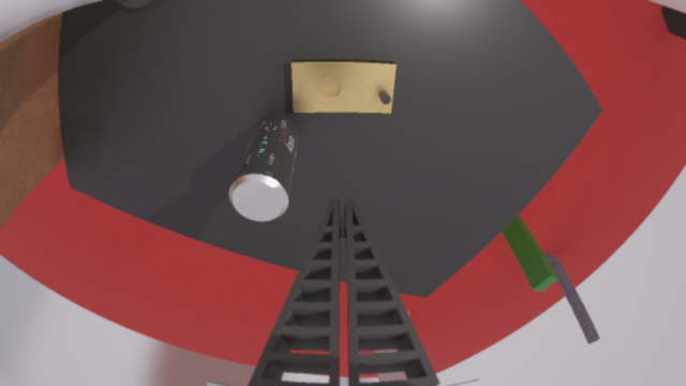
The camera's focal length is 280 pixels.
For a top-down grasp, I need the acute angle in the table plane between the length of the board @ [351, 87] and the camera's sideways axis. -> 2 degrees.
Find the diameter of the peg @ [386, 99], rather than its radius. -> 1 centimeter.
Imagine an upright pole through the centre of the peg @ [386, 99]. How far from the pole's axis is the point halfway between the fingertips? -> 6 centimeters.
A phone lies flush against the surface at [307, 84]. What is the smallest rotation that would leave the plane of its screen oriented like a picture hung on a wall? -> 90 degrees.
